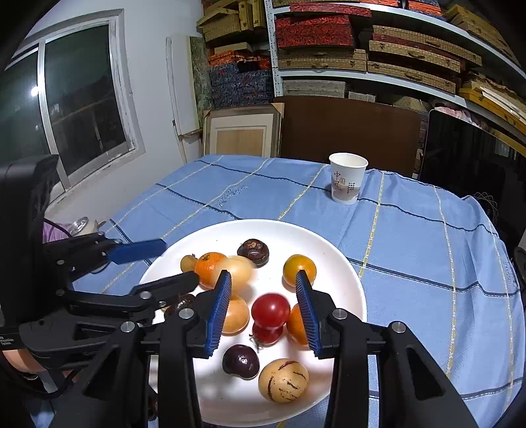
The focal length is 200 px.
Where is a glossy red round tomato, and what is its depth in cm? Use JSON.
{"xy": [271, 308], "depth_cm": 15.4}
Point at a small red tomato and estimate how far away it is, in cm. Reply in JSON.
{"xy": [263, 336], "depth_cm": 16.6}
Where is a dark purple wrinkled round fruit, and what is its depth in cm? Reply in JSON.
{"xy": [240, 359], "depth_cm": 14.4}
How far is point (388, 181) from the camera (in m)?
0.41
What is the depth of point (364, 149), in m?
0.99
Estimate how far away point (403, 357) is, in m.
0.05
